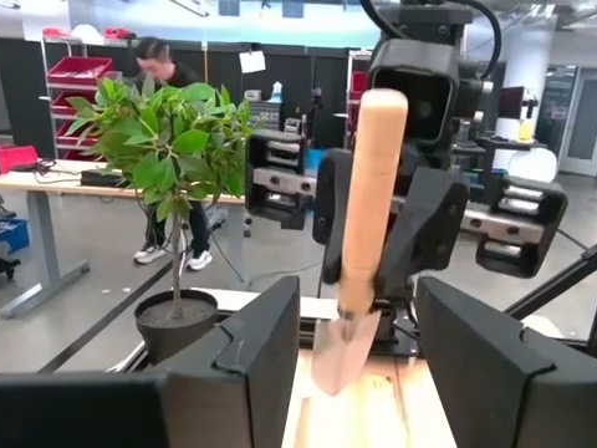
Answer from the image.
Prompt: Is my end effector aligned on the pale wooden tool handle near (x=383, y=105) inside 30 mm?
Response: No.

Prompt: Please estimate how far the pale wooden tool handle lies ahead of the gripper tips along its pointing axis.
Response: About 44 mm.

